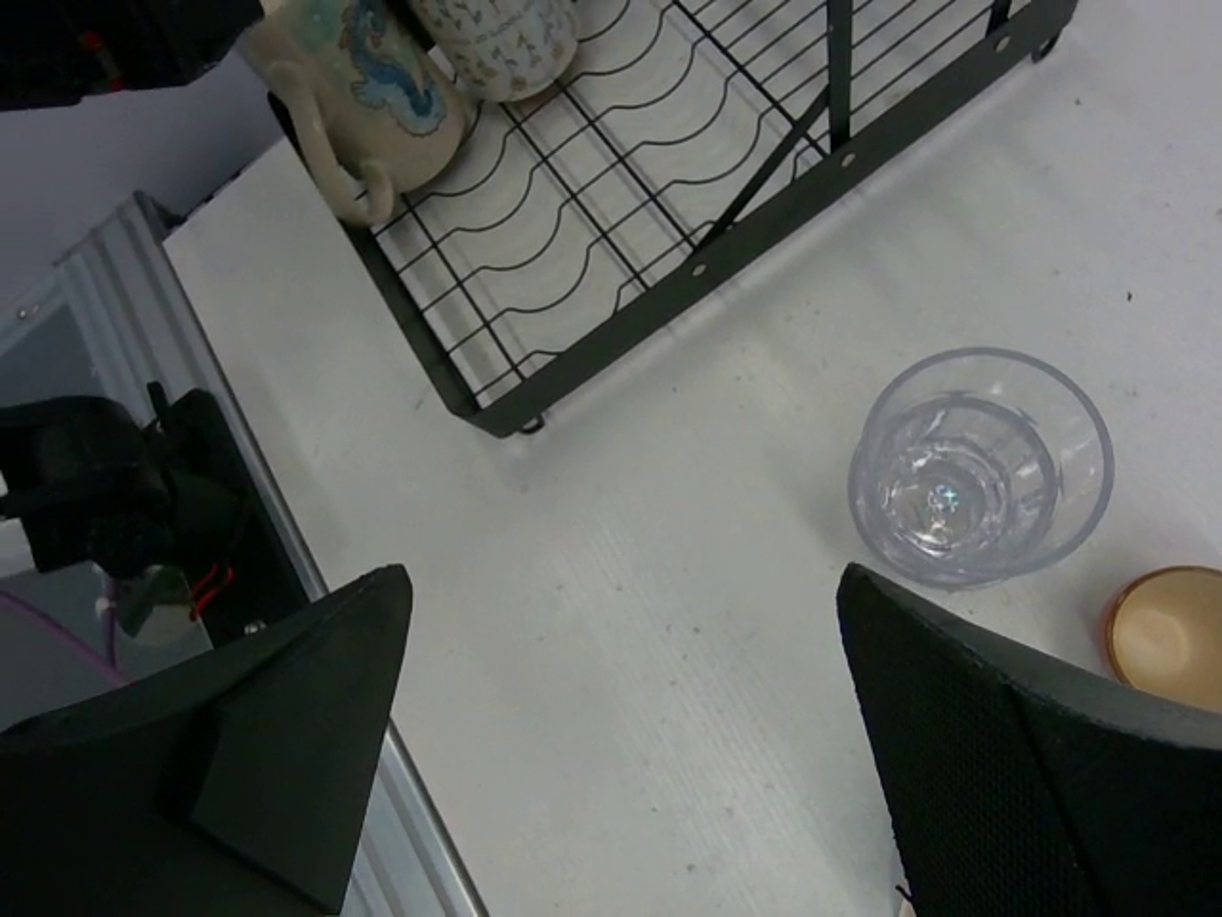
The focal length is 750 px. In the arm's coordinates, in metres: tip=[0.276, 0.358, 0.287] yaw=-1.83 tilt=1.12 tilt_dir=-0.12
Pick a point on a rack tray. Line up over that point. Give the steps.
Rack tray: at (707, 123)
Going straight down, the gripper lands at: (760, 610)
Error right in the image ≈ -0.019 m
Error up in the image ≈ 0.291 m
Image right, in the arm's axes = (cos(yaw), sin(yaw)) = (cos(-1.83), sin(-1.83)) = (-0.256, -0.967)
Image up, in the arm's axes = (-sin(yaw), cos(yaw)) = (0.967, -0.256)
Move = error right × image right + error up × image up = -0.019 × (-0.256, -0.967) + 0.291 × (0.967, -0.256) = (0.286, -0.056) m
New position = tip + move = (0.276, 0.358) + (0.286, -0.056) = (0.562, 0.302) m
Length of the move = √(0.286² + (-0.056)²) = 0.291 m
Lined up before moving (within 0.02 m)? 0.291 ≥ 0.02, so no
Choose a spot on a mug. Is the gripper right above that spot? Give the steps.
Mug: at (375, 109)
Going straight down, the gripper lands at: (760, 610)
Error right in the image ≈ -0.198 m
Error up in the image ≈ 0.280 m
Image right, in the arm's axes = (cos(yaw), sin(yaw)) = (cos(-1.83), sin(-1.83)) = (-0.256, -0.967)
Image up, in the arm's axes = (-sin(yaw), cos(yaw)) = (0.967, -0.256)
Move = error right × image right + error up × image up = -0.198 × (-0.256, -0.967) + 0.280 × (0.967, -0.256) = (0.321, 0.120) m
New position = tip + move = (0.276, 0.358) + (0.321, 0.120) = (0.597, 0.478) m
Length of the move = √(0.321² + 0.120²) = 0.343 m
Lined up (within 0.02 m)? 0.343 ≥ 0.02, so no
